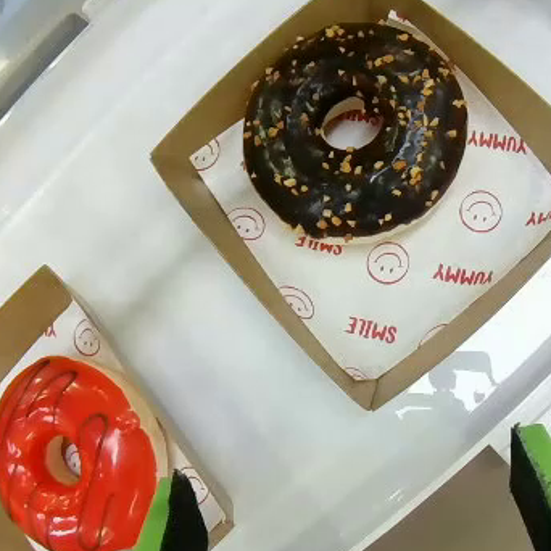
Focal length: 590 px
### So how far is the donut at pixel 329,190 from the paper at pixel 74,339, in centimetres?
14.0 centimetres or so.

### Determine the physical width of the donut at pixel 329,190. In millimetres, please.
89 millimetres, roughly.

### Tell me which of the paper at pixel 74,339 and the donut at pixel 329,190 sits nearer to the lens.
The donut is closest.

